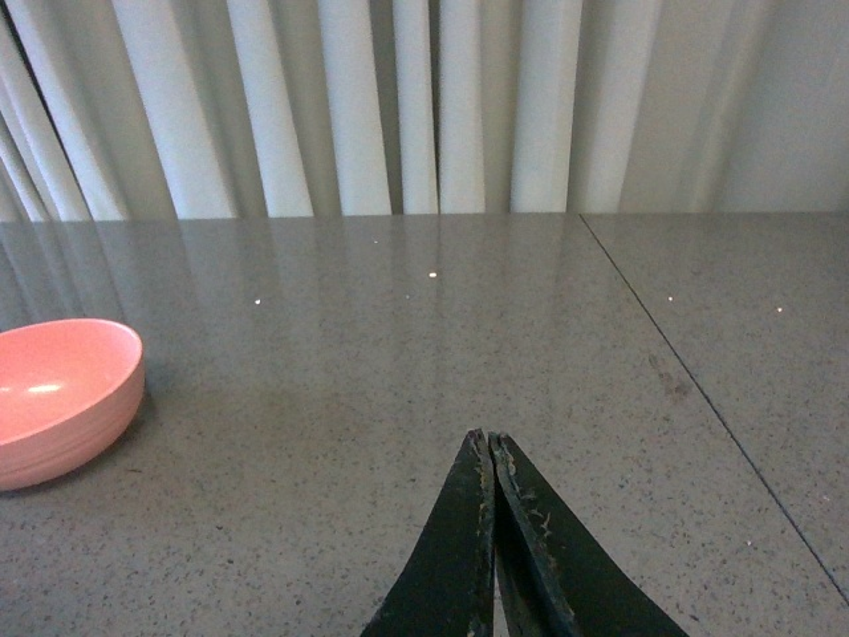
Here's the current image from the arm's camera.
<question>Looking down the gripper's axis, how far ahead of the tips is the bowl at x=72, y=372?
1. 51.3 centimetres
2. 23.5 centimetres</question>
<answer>2</answer>
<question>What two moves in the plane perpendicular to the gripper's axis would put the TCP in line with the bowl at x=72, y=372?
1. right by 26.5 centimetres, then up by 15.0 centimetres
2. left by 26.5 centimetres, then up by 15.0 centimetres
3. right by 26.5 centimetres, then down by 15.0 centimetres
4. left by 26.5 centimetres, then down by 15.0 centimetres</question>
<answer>4</answer>
